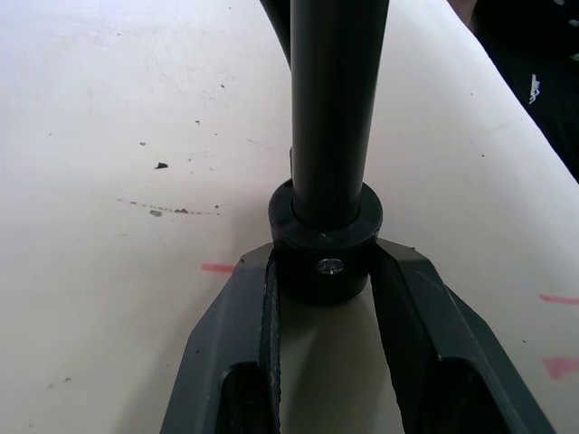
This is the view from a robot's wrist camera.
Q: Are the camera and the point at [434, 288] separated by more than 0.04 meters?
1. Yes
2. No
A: 1
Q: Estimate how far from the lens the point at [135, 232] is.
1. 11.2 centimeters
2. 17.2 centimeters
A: 1
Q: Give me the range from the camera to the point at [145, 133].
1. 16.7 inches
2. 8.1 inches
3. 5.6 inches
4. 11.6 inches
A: 3
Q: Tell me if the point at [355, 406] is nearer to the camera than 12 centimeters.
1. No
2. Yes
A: 2
